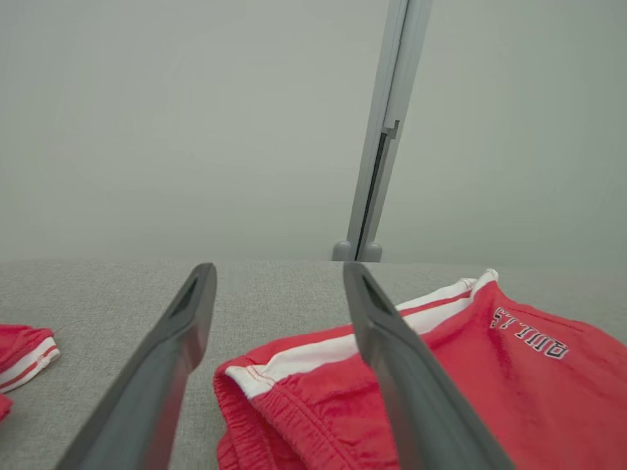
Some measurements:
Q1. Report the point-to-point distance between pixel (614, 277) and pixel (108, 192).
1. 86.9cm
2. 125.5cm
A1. 1

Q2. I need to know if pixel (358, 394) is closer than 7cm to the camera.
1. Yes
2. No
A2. 2

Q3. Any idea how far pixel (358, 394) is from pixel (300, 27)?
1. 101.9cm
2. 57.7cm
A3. 2

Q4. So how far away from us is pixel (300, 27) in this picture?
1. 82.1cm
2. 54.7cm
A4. 2

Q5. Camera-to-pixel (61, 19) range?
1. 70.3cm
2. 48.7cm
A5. 2

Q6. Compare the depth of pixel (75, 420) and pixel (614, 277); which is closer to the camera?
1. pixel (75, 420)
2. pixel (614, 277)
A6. 1

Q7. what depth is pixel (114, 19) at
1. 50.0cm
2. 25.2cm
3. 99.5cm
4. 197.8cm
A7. 1

